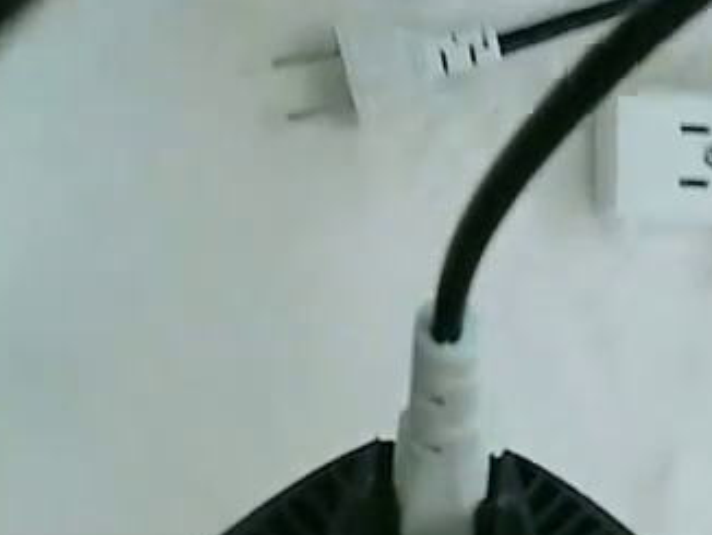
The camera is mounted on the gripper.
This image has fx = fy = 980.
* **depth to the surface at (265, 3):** 0.25 metres
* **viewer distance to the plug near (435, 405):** 0.12 metres
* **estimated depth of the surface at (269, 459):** 0.24 metres
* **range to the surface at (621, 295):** 0.23 metres
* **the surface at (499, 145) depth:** 0.24 metres
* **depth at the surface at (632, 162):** 0.22 metres
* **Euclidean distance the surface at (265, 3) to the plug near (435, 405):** 0.15 metres
